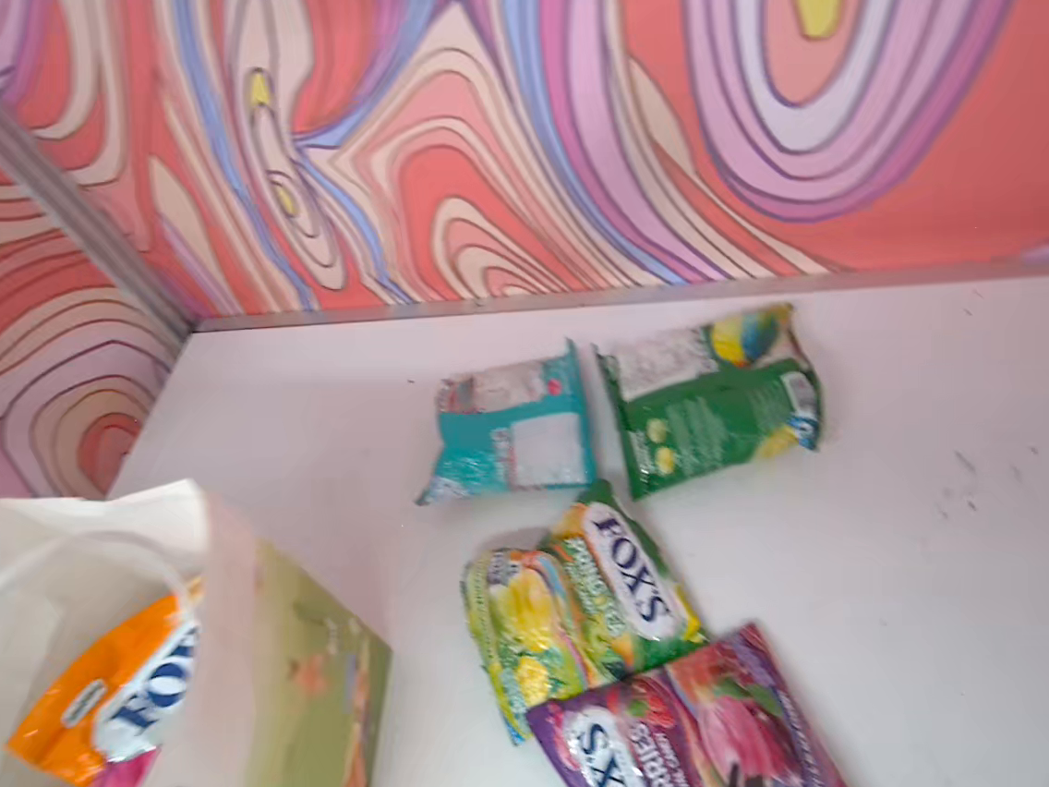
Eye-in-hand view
If this image loads line by line from the bottom up, which of the orange packet near column 91, row 730 or the teal packet near column 516, row 441 appears on screen first?
Answer: the orange packet
If the green packet near column 713, row 387 got shoved away from the orange packet near column 91, row 730, would it move to the right from the camera's view?
Answer: yes
Which fits the blank to make this false, farther from or closer to: 'the green packet near column 713, row 387 is ___ the camera than the orange packet near column 91, row 730'?
Answer: closer to
If the two objects switched spots, which would shift right in the camera's view, the teal packet near column 516, row 441 or the orange packet near column 91, row 730?
Answer: the orange packet
Towing the green packet near column 713, row 387 and the orange packet near column 91, row 730 away from the lens together, is the orange packet near column 91, row 730 the trailing one?
Answer: yes
